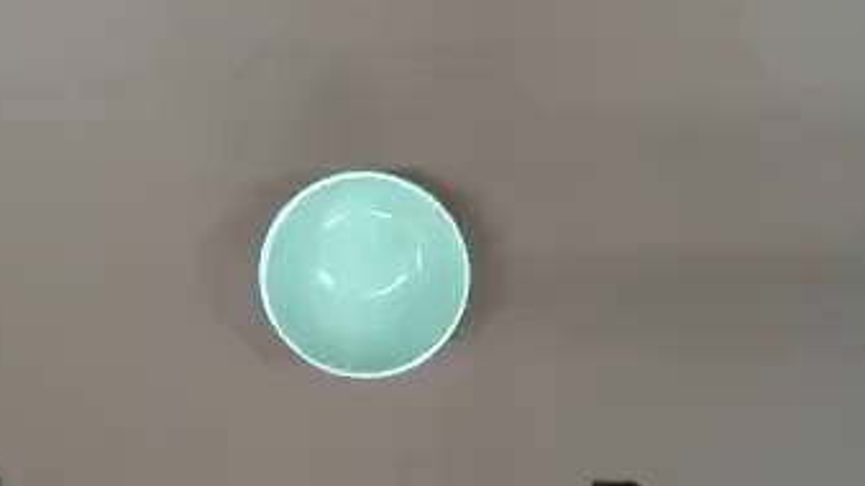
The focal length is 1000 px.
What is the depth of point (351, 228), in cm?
60.9
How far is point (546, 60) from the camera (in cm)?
60.6
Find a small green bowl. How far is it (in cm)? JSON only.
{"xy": [364, 274], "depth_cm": 61.2}
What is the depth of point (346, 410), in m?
0.635
